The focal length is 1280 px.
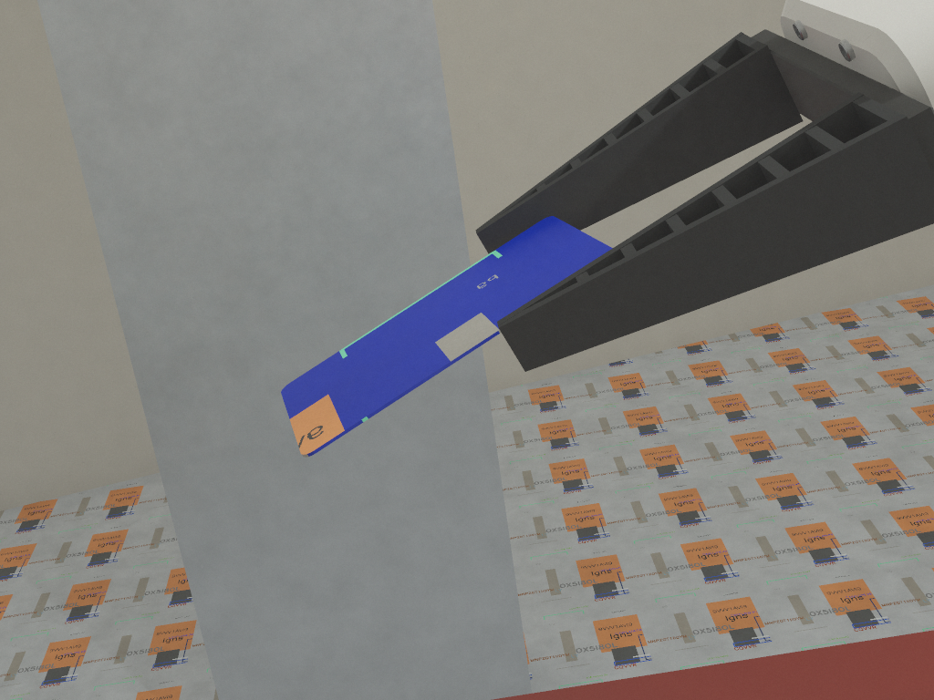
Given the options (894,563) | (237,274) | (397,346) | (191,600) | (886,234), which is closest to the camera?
(886,234)

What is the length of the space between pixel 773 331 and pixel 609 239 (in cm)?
49.0

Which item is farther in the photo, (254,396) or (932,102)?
(254,396)

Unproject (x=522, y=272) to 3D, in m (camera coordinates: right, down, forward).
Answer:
(0.014, -0.019, 0.315)

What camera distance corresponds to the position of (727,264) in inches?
10.26

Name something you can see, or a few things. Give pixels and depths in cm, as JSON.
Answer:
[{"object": "card", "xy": [431, 333], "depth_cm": 31.3}]

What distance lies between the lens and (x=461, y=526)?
176.1 cm

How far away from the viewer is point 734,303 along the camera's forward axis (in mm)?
3101

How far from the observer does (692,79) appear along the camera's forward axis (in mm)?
351

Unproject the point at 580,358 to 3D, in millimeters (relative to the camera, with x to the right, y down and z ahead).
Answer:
(270, 21, 3039)

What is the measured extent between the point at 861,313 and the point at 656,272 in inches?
118.62

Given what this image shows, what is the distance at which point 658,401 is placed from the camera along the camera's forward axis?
283.7cm

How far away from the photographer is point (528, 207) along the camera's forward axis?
342 mm

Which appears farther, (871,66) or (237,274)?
(237,274)

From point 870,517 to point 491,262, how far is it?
2.10m

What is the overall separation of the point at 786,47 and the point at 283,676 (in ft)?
5.38

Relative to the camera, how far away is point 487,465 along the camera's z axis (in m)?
1.73

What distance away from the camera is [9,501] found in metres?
2.78
